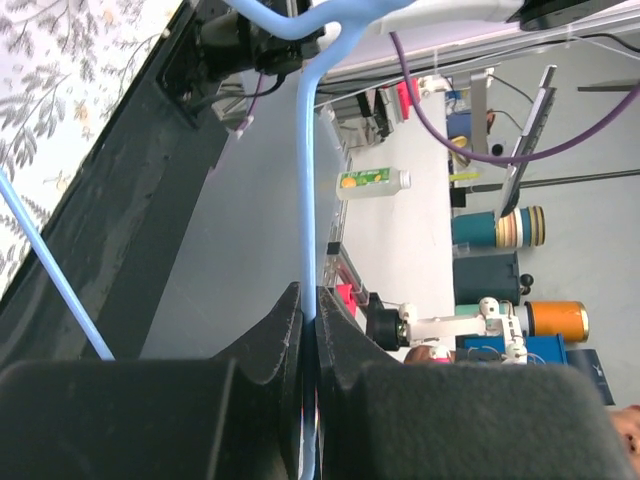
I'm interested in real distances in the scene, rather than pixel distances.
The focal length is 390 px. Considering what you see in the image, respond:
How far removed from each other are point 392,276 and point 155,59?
216.6cm

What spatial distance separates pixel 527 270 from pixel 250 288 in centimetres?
230.5

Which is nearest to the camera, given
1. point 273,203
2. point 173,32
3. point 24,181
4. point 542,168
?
point 24,181

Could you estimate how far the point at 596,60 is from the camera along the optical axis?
8.314 ft

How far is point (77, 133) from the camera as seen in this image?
0.302 metres

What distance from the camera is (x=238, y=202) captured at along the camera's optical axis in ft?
1.685

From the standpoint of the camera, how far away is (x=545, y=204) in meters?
2.546

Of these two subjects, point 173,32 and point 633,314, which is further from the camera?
point 633,314

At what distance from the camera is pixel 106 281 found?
31.8cm

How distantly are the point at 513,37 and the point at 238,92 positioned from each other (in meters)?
0.474

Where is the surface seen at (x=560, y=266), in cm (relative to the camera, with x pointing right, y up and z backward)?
(148.6, -13.7, -232.4)

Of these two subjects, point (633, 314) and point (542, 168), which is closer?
point (633, 314)

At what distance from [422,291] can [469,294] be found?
0.878 ft

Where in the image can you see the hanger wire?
(307, 180)

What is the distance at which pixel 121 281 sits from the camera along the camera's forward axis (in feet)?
1.088

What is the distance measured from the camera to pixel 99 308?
30.9 cm

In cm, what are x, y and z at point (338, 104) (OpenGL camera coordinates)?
(7.5, 39.6, -111.5)

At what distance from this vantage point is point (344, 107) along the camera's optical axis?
112.2 cm
